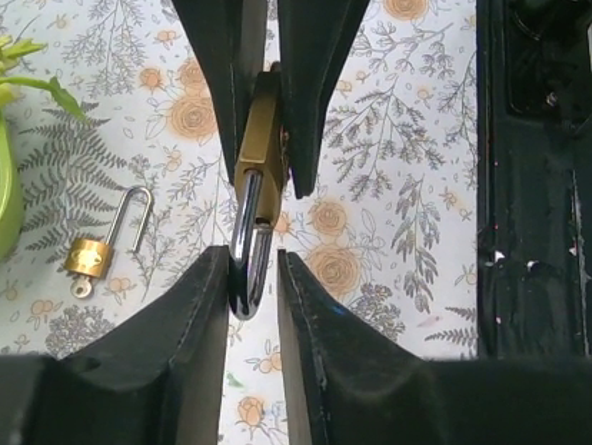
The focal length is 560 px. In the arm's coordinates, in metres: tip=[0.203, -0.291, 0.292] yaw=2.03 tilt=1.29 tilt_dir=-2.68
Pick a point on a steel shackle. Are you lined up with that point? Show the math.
Steel shackle: pixel (249, 253)
Going straight down, the gripper lands at: (252, 261)
Offset right in the picture ≈ -0.001 m
Offset up in the picture ≈ -0.002 m
Picture right, in the arm's axes = (cos(yaw), sin(yaw)) = (cos(2.03), sin(2.03)) = (-0.443, 0.896)
Picture up, in the arm's axes = (-sin(yaw), cos(yaw)) = (-0.896, -0.443)
Move = offset right * picture right + offset up * picture up = -0.001 * (-0.443, 0.896) + (-0.002) * (-0.896, -0.443) = (0.002, 0.000) m
Target = tip + move = (0.203, -0.291) + (0.002, 0.000) = (0.205, -0.291) m
Length of the move = sqrt(0.002^2 + 0.000^2) = 0.002 m
Lined up (within 0.02 m)? 0.002 < 0.02, so yes
